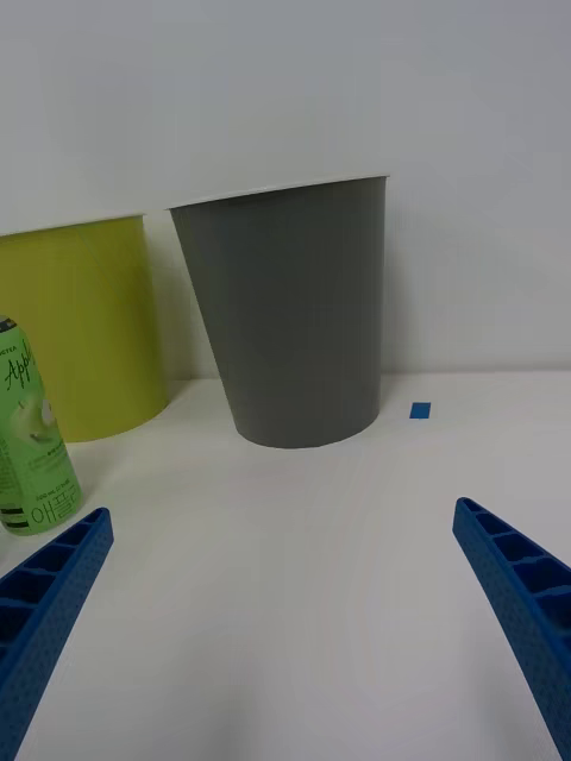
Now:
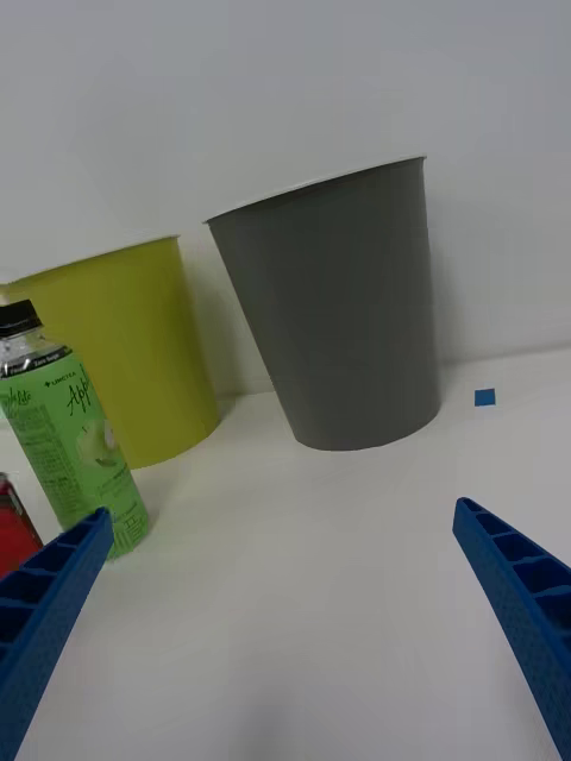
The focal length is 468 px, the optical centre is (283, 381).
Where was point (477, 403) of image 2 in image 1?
[413, 415]
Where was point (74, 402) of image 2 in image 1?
[12, 377]
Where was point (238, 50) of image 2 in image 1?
[224, 33]
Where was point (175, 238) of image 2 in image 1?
[140, 217]
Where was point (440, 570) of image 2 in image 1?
[349, 574]
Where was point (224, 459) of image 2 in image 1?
[165, 443]
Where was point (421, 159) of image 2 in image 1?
[384, 178]
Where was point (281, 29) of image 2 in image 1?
[270, 19]
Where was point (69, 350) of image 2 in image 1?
[13, 324]
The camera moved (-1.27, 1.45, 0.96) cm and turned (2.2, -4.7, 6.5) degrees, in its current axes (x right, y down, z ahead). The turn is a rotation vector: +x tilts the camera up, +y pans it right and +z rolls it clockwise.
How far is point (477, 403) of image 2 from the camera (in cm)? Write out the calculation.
Same point in image 1: (413, 415)
Lens distortion: small
Without the rotation = (413, 415) rotated by (-2.2, 4.7, -6.5) degrees = (460, 417)
Parallax in x = 460 − 477 = -17 px
Pixels from centre = 460 − 283 = 177 px
Depth = (focal length × move right − pixels from centre × move ahead) / parallax = (468 × (-1.27) − 177 × 0.96) / (-17) = (-594.36 − 169.92) / (-17) = -764.28 / (-17) = 45.0 cm
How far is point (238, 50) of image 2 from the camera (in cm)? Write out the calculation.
Same point in image 1: (224, 33)
Lens distortion: small
Without the rotation = (224, 33) rotated by (-2.2, 4.7, -6.5) degrees = (227, 70)
Parallax in y = 70 − 50 = 20 px
Pixels from centre = 70 − 381 = -311 px
Depth = (focal length × move down − pixels from centre × move ahead) / parallax = (468 × 1.45 − (-311) × 0.96) / 20 = (678.6 − (-298.56)) / 20 = 977.16 / 20 = 48.9 cm
